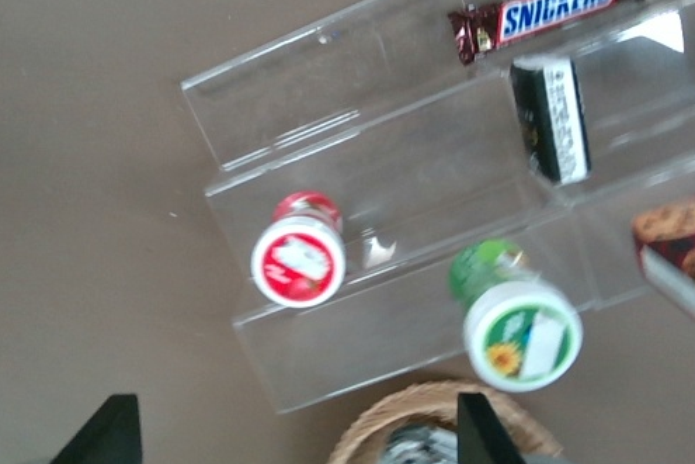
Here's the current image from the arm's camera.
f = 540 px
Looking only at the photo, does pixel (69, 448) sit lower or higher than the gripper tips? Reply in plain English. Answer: In the photo, pixel (69, 448) appears lower than the gripper tips.
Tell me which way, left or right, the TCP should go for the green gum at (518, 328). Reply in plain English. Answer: Going by the photo, right.
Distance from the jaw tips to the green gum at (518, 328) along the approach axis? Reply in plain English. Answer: The green gum at (518, 328) is 0.111 metres ahead.
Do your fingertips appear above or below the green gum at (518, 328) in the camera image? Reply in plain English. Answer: In the camera image, the fingertips are below the green gum at (518, 328).
